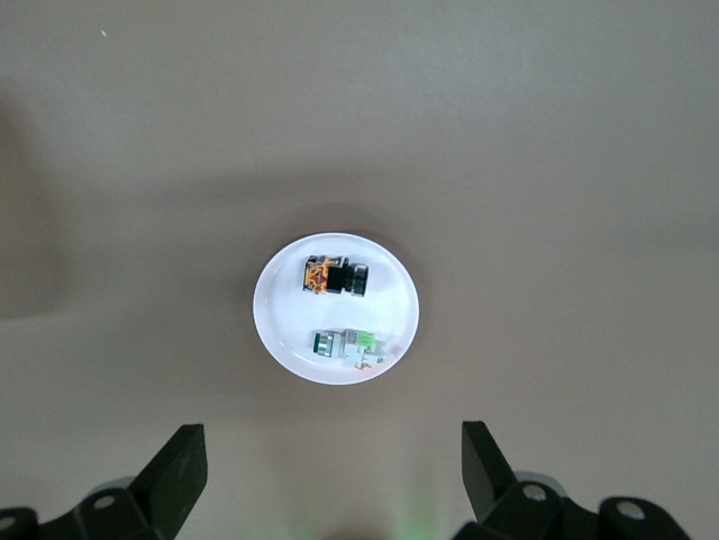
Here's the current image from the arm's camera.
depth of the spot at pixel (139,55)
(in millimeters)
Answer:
About 418 mm.
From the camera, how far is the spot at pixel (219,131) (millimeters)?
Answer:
About 440 mm.
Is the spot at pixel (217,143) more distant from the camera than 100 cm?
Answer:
No.
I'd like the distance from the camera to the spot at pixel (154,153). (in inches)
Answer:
About 17.7 in.
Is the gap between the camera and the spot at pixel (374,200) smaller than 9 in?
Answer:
No.
